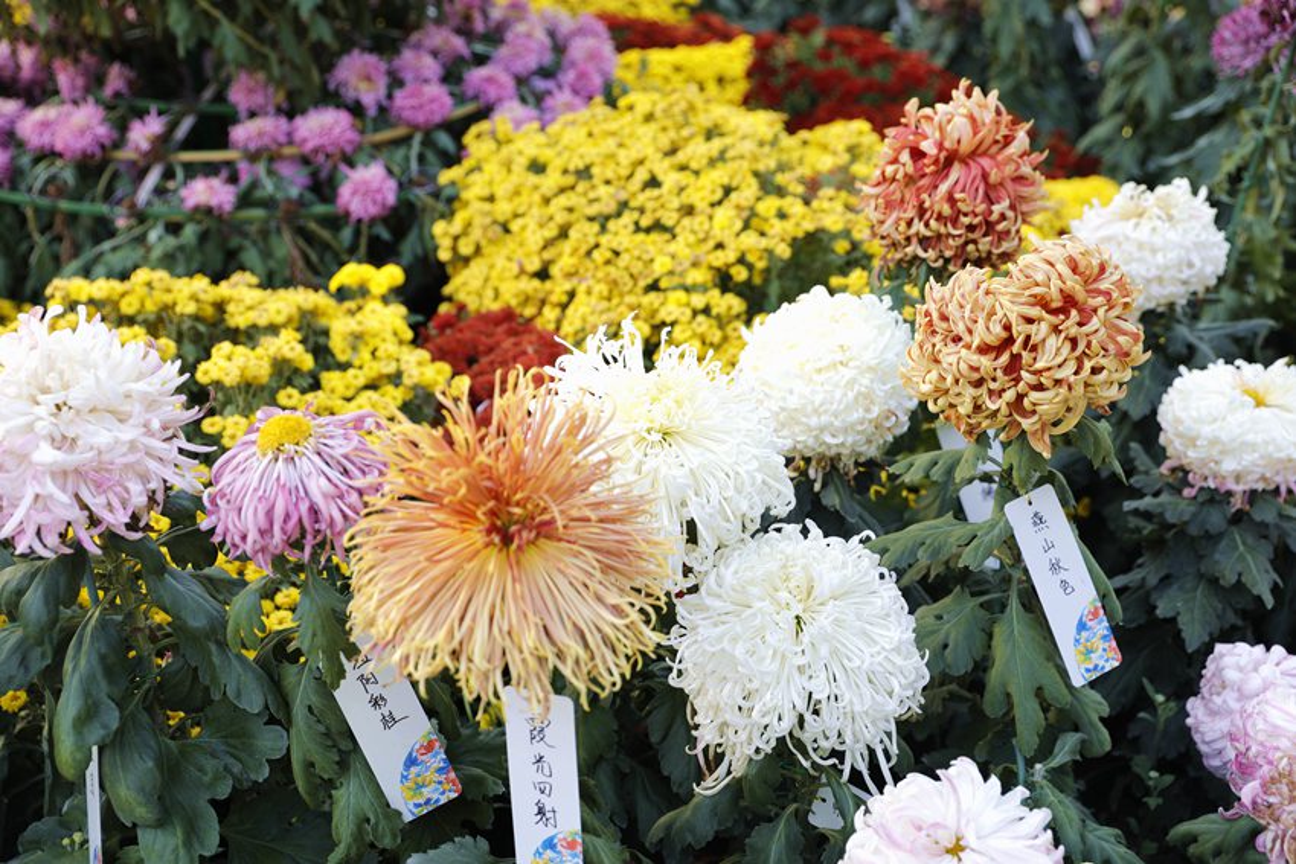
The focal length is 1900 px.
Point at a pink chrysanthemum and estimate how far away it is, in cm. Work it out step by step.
Pixel: (955, 183)
Edge pixels: (897, 261), (1007, 110)
Size in pixels = sqrt((1007 - 897)**2 + (261 - 110)**2) = 187 px
Actual size ~ 13.8 cm
Distance from the camera = focal length * actual size / size in pixels = 1900 * 13.8 / 187 = 140.2 cm
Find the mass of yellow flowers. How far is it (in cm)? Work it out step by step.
Pixel: (653, 215)
Edge pixels: (433, 233), (857, 197)
Size in pixels = sqrt((857 - 433)**2 + (233 - 197)**2) = 426 px
Actual size ~ 47.0 cm
Distance from the camera = focal length * actual size / size in pixels = 1900 * 47.0 / 426 = 209.6 cm
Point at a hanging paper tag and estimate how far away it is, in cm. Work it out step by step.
Pixel: (1063, 584)
Edge pixels: (1028, 494), (1098, 675)
Size in pixels = sqrt((1098 - 1028)**2 + (675 - 494)**2) = 194 px
Actual size ~ 12.9 cm
Distance from the camera = focal length * actual size / size in pixels = 1900 * 12.9 / 194 = 126.3 cm
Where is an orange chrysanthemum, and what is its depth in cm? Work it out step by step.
Pixel: (506, 553)
Edge pixels: (378, 444), (638, 660)
Size in pixels = sqrt((638 - 378)**2 + (660 - 444)**2) = 338 px
Actual size ~ 19.0 cm
Distance from the camera = focal length * actual size / size in pixels = 1900 * 19.0 / 338 = 106.8 cm
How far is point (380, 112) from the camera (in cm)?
240.0
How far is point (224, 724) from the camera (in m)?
1.242
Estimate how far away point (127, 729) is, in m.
1.200
